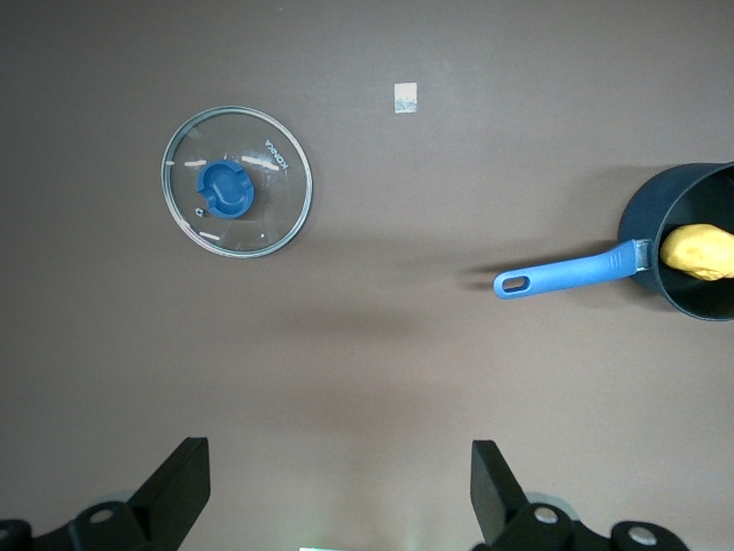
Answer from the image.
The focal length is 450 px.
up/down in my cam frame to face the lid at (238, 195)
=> up
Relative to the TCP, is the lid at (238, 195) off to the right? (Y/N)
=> N
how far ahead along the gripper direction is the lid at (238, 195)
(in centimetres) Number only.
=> 31.8
